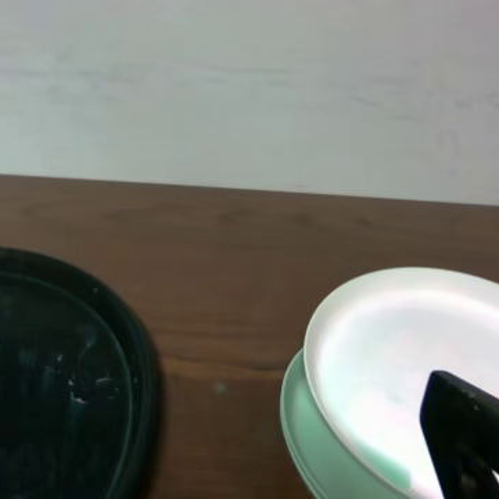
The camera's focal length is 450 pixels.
Q1. How far forward, along the gripper's axis, is the plate located at (406,323) from the tips of the jaws, in centimetres? Digits only.
A1. 19.9

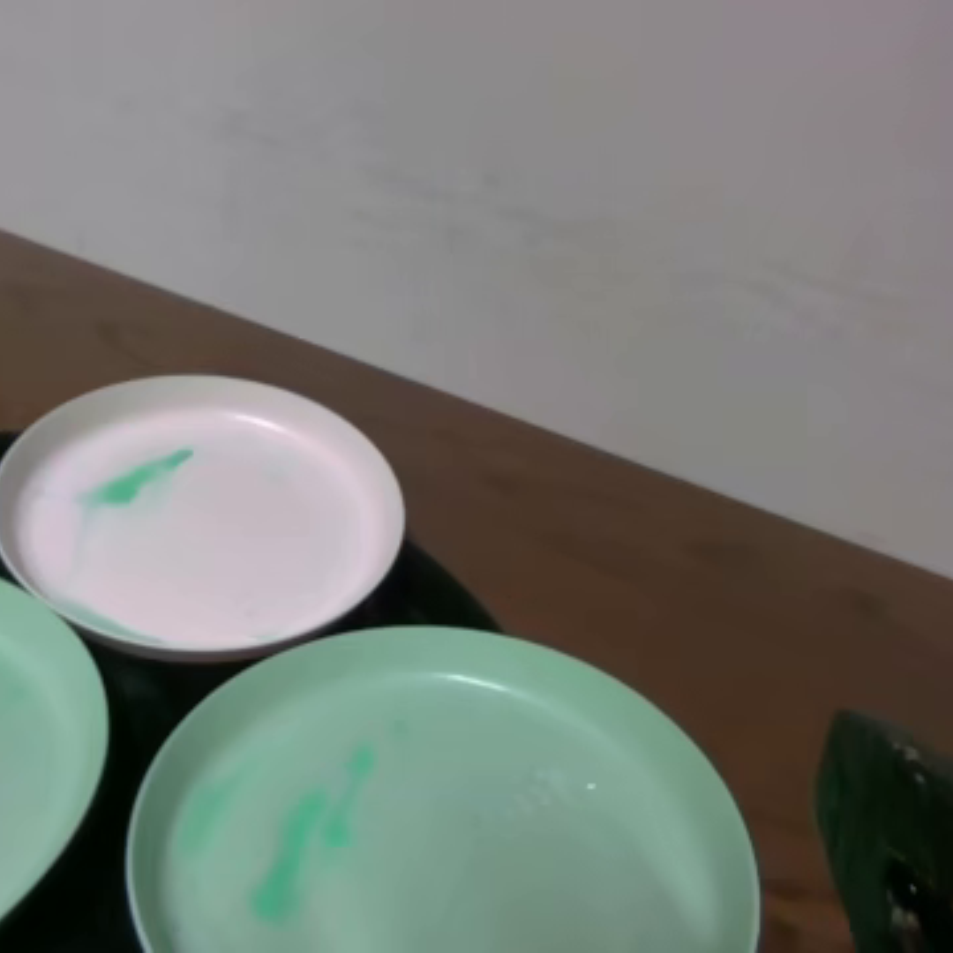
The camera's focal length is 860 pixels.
Q2. How far forward, along the gripper's axis, is the plate located at (422,792) from the tips of the jaws, in centimetres? Digits only.
A2. 15.4

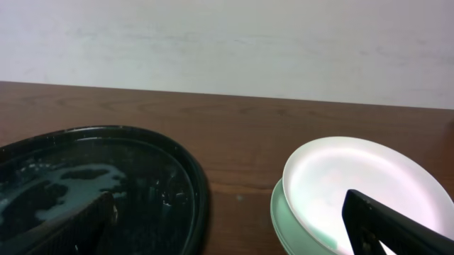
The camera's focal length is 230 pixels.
Q3. How far forward, along the gripper's axis, is the plate located at (335,165) from the tips of the jaws, in centimetres? Digits only.
A3. 19.9

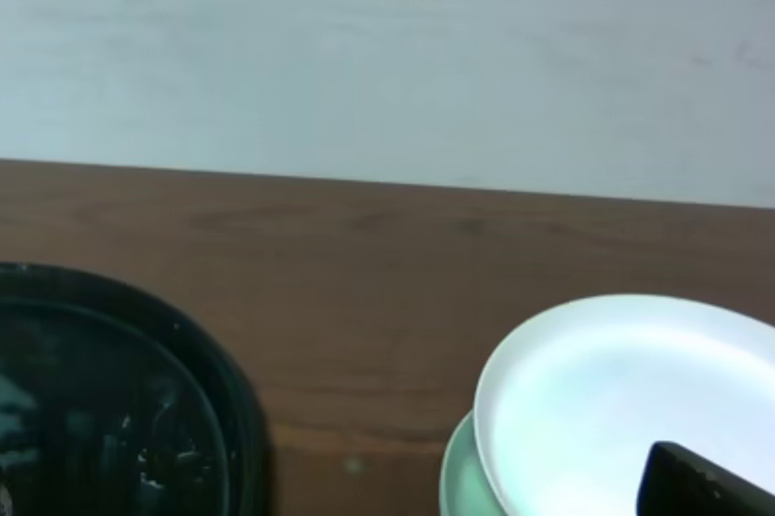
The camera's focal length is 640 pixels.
Q4. How far forward, along the gripper's axis, is the plate located at (625,370) from the tips of the jaws, in centimetres? Digits only.
A4. 20.1

